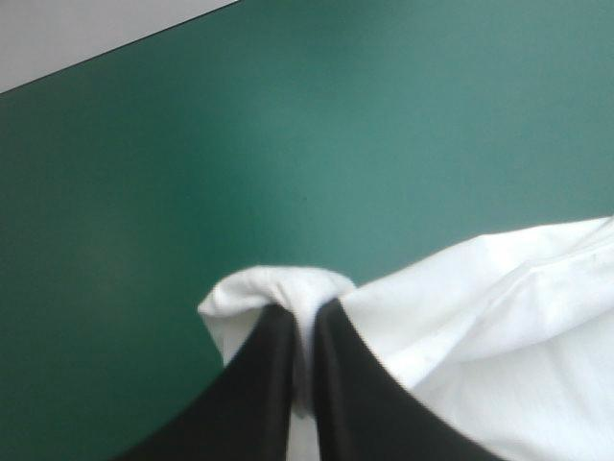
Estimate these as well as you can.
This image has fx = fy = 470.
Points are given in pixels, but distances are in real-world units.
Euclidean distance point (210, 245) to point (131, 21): 20 cm
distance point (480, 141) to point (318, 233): 12 cm
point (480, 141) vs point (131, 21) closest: Point (480, 141)
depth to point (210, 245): 30 cm
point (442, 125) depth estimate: 30 cm
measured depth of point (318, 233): 29 cm
